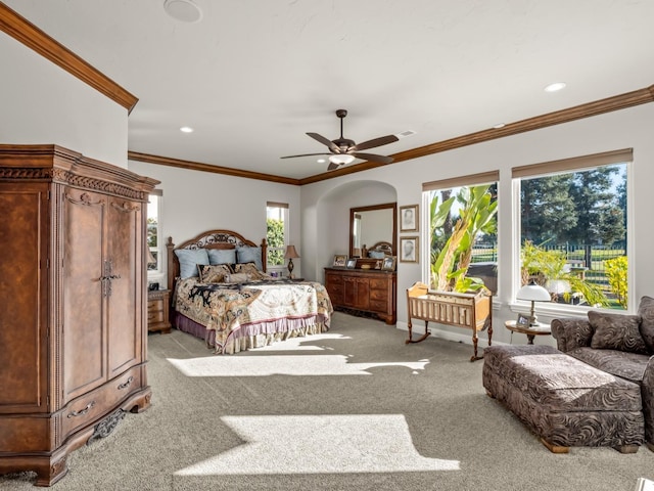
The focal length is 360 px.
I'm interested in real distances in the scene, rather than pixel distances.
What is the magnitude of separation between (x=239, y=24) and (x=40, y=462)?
9.25ft

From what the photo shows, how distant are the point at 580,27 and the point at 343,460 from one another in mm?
3158

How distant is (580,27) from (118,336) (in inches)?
150

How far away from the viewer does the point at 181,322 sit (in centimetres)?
547

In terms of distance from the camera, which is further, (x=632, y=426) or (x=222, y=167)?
(x=222, y=167)

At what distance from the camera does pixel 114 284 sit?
2.54m

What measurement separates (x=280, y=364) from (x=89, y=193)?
2.53 metres

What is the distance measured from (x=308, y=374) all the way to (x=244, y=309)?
135 cm

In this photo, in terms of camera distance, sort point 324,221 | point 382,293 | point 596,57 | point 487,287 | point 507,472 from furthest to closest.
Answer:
point 324,221
point 382,293
point 487,287
point 596,57
point 507,472

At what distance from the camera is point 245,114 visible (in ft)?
12.8

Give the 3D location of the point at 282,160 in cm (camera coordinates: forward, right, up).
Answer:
(591, -73, 141)

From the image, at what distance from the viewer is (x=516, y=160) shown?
14.1 ft

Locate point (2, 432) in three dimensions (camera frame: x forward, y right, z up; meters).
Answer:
(1.97, -1.79, -1.03)

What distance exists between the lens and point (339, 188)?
22.9 ft

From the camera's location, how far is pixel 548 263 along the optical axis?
4.22m

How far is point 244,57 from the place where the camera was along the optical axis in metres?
2.72

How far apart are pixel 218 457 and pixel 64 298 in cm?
132

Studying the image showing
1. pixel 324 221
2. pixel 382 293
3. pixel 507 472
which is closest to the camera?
pixel 507 472

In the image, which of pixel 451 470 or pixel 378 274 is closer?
pixel 451 470

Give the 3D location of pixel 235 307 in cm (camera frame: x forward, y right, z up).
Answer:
(448, -115, -77)

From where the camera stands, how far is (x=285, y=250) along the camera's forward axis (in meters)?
7.61

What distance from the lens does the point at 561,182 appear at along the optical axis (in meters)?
4.10
